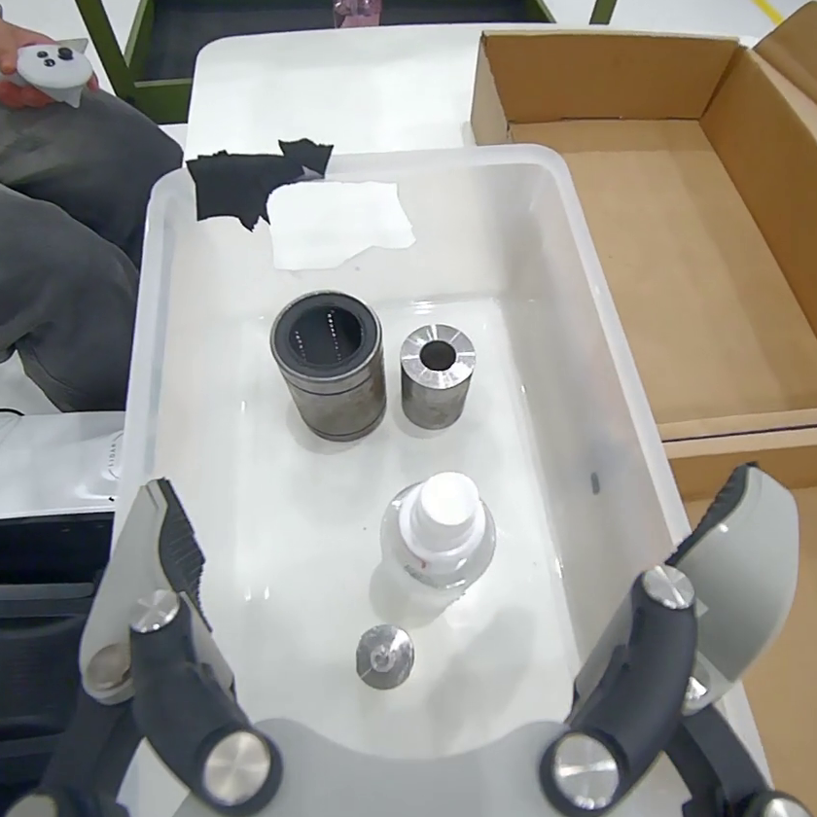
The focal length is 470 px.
(1) Determine the distance from the small metal disc at (385, 657) to the steel bushing at (438, 373). No need to be exact.
Solution: 13 cm
(2) I'm curious how long the white paper scrap is. No need to be exact.
Solution: 7 cm
(3) width of the white paper scrap? No need to be exact.
Solution: 5 cm
(4) How much jaw opening does the small metal disc require? No need to be exact.
Solution: 2 cm
(5) Tell me which of the steel bushing and the small metal disc is more distant from the lens.
Solution: the steel bushing
